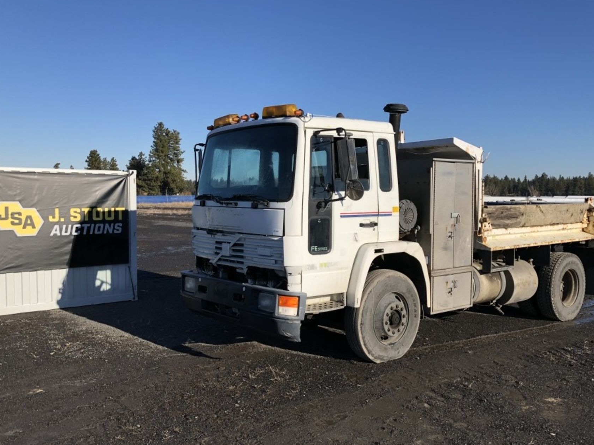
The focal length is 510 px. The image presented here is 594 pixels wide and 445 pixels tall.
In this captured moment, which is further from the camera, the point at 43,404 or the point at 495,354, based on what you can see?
the point at 495,354

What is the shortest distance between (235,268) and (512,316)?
554 cm

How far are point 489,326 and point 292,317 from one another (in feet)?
14.1

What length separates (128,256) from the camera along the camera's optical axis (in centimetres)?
974

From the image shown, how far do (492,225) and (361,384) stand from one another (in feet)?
11.7

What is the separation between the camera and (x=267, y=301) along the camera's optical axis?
17.6 feet

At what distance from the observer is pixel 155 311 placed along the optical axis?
347 inches

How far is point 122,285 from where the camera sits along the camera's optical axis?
32.0ft

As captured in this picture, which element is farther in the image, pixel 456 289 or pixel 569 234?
pixel 569 234

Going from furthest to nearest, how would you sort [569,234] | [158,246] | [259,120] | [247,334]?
[158,246] → [569,234] → [247,334] → [259,120]

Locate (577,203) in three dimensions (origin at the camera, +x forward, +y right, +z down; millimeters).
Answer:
(9371, 5122, -350)

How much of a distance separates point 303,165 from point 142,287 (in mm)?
7075

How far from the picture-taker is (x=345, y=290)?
5746mm

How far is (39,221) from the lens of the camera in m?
8.85

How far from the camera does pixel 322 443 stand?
4108 millimetres

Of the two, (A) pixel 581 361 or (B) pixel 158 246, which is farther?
(B) pixel 158 246

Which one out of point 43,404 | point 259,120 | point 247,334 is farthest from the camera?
point 247,334

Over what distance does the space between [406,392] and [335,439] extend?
1314 mm

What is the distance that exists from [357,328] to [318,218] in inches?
52.6

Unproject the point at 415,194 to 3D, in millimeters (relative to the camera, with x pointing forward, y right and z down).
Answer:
(6769, 1555, -364)

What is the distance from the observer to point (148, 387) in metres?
5.28

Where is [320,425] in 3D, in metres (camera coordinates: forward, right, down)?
(4.44, 0.20, 1.76)

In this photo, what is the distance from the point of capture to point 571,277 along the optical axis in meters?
9.17
